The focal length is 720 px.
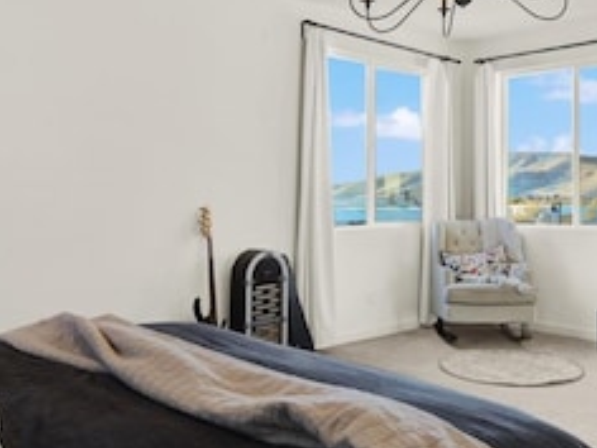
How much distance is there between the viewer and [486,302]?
529 centimetres

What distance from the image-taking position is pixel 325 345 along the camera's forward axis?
5.29m

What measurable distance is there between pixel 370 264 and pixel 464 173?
1412 millimetres

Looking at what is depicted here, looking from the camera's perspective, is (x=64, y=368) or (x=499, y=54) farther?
(x=499, y=54)

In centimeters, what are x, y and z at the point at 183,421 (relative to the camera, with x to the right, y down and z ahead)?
(-25, 44, 166)

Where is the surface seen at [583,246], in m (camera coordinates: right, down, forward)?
(2.33, 0.18, 5.68)

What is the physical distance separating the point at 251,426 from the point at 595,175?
4.91 m

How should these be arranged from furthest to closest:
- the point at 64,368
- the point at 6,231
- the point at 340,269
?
the point at 340,269 → the point at 6,231 → the point at 64,368

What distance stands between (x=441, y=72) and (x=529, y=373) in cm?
286

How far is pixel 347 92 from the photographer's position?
5702 mm

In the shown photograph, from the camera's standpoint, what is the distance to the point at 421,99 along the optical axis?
622cm

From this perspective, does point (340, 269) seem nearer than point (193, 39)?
No

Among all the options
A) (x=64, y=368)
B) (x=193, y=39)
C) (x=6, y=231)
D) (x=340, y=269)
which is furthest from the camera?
(x=340, y=269)

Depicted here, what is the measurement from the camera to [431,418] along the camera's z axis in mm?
1481

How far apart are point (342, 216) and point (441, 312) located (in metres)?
1.07

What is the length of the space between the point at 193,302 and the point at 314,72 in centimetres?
186

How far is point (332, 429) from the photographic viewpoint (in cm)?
139

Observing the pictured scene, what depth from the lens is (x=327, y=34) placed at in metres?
5.34

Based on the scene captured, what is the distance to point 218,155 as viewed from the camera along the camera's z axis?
15.8 ft

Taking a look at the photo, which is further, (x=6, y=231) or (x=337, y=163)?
(x=337, y=163)

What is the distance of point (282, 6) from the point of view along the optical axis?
512 centimetres

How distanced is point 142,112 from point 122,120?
0.47 feet

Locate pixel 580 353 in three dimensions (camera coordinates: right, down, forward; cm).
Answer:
(208, 94, 513)
